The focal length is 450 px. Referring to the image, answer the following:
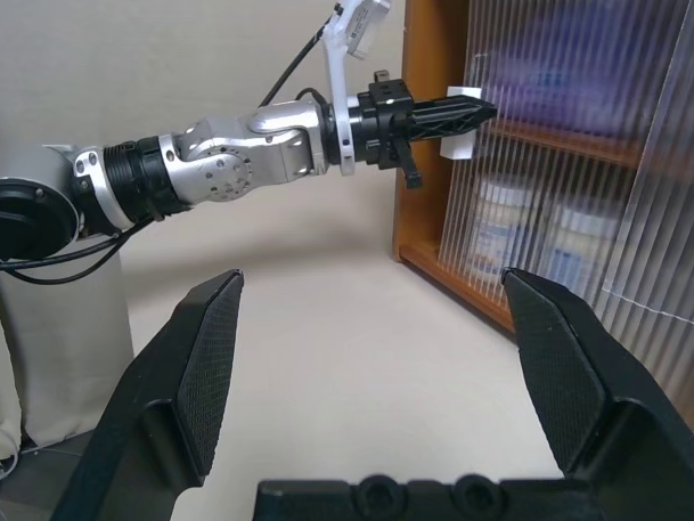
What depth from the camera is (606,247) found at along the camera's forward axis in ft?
0.916

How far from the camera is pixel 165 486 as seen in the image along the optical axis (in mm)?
70

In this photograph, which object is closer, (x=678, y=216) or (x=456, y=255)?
(x=678, y=216)

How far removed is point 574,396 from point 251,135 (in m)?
0.293

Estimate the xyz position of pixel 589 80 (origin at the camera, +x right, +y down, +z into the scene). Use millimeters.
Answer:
(142, -106, 263)

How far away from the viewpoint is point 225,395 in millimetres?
89

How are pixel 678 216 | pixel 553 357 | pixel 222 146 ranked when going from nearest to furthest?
pixel 553 357 → pixel 678 216 → pixel 222 146

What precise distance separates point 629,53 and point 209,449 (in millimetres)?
276

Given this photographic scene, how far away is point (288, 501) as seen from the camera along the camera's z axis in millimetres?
60

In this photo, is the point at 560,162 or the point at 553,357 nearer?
the point at 553,357

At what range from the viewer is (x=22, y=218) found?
28.2 cm

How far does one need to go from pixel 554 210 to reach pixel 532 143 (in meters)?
0.049

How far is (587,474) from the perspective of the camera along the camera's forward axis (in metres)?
0.074

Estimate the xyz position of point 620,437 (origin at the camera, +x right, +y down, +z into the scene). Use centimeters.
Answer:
(4.1, 2.7, 6.8)

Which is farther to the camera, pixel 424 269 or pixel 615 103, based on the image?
pixel 424 269

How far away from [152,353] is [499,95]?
0.321 meters

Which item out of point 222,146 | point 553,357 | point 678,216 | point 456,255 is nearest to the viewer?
point 553,357

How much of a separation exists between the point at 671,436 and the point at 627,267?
9.52 inches

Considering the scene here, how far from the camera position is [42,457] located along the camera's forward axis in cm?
100.0

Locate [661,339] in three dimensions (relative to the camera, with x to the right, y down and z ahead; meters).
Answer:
(0.185, 0.046, 0.265)

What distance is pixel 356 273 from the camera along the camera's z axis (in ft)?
1.545

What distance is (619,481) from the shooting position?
0.228ft

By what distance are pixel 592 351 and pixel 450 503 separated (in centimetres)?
3.4
